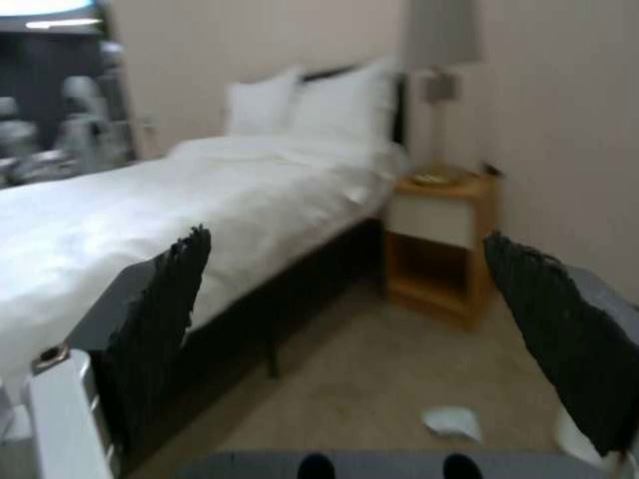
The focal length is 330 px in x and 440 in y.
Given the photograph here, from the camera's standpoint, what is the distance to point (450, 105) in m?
1.553

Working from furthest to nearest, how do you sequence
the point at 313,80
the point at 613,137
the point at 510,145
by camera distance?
the point at 313,80 > the point at 510,145 > the point at 613,137

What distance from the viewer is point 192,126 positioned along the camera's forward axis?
323.1 centimetres

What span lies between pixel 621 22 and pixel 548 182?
17.77 inches

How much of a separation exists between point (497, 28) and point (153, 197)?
144.4cm

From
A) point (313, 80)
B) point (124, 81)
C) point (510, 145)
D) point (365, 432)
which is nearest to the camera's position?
point (365, 432)

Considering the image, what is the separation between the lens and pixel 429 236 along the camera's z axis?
1.316 metres

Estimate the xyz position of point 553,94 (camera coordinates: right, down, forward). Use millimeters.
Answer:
(913, -434, 1262)

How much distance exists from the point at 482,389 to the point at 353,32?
4.901 feet

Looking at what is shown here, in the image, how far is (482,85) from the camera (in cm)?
143.7

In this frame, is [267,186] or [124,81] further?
[124,81]

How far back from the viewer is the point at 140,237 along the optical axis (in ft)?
2.553

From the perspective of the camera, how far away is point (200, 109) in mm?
3051

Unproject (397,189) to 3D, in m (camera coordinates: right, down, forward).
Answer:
(0.319, -0.163, 1.365)

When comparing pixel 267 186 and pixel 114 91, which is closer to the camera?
pixel 267 186

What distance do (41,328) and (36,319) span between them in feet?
0.055

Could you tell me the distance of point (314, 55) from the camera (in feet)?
6.618

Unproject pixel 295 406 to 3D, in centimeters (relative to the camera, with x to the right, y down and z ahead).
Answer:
(-8.9, 42.7, 110.5)

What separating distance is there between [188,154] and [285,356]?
1.127 meters

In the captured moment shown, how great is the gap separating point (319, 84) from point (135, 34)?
276.8 centimetres

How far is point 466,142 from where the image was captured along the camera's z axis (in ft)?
5.036

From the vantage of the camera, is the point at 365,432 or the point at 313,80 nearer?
the point at 365,432

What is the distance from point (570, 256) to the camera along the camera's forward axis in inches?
52.27
